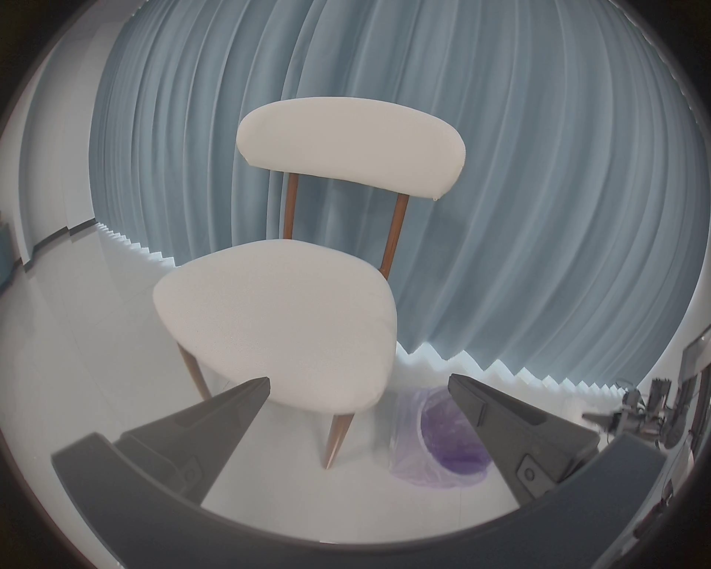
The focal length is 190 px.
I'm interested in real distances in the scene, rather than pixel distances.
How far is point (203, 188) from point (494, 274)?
4.024 feet

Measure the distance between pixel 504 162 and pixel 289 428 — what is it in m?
1.02

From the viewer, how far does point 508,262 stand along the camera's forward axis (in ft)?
1.64

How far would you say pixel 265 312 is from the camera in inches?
9.75

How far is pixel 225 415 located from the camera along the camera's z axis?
0.06 metres

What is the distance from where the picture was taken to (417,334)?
0.70 m

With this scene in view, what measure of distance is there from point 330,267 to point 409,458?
438mm

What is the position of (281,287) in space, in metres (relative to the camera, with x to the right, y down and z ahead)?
(-0.120, 0.004, 0.299)

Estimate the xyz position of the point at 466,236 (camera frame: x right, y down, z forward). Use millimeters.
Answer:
(319, -140, 495)

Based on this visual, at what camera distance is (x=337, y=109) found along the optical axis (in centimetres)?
29.6

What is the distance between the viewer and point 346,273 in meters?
0.38

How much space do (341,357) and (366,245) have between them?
1.693 ft

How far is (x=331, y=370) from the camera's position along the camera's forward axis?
0.20 meters

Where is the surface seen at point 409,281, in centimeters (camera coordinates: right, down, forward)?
(20.4, -1.4, 71.5)

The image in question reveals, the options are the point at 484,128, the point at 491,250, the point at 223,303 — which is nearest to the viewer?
the point at 223,303

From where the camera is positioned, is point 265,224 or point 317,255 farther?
point 265,224

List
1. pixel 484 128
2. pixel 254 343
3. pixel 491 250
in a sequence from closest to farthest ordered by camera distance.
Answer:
pixel 254 343
pixel 484 128
pixel 491 250

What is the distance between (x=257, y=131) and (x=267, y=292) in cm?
35.8

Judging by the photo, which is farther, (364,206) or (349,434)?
(364,206)

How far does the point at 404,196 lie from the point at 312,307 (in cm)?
32.8

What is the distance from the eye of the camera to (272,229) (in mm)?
626

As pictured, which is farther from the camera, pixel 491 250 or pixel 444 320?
pixel 444 320

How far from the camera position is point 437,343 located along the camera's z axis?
78.5 cm
